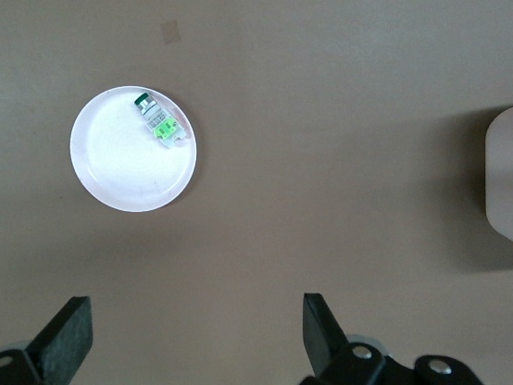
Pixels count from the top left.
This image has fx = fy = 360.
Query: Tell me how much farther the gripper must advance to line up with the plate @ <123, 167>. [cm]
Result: 38.3
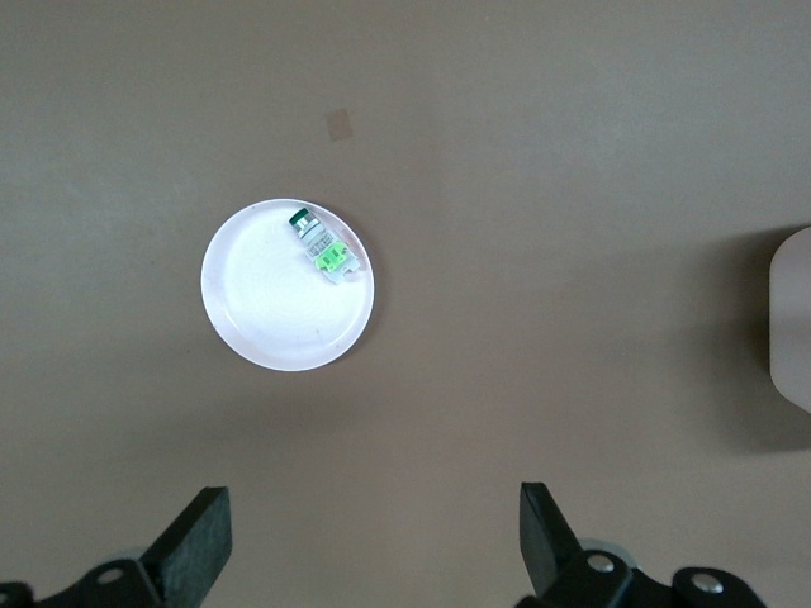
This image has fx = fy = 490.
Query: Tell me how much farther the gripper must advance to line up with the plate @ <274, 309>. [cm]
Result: 38.3
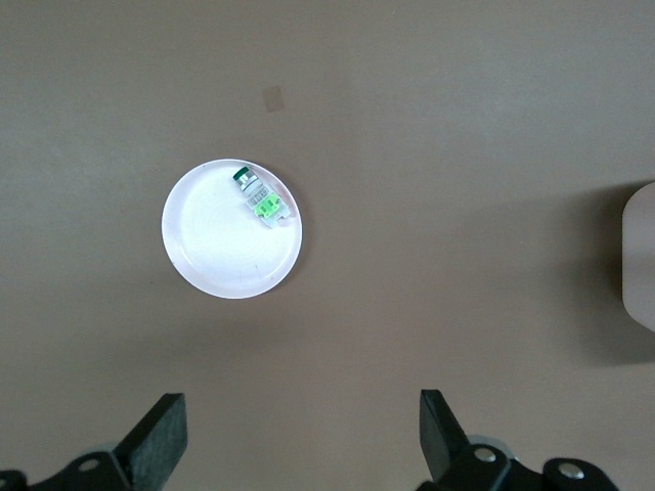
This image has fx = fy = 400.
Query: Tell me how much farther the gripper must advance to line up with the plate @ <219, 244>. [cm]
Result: 38.1
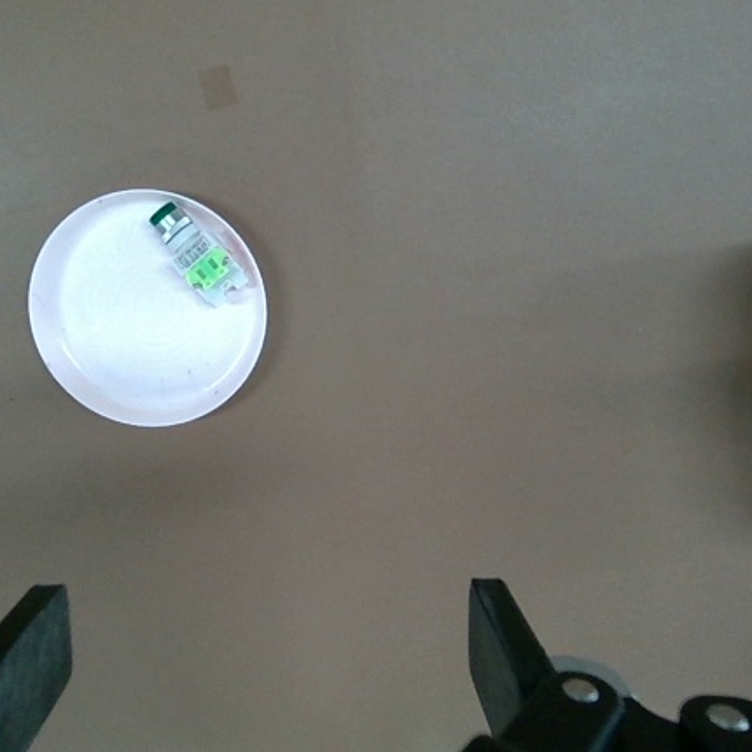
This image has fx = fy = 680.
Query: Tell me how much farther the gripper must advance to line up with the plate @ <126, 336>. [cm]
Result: 38.4
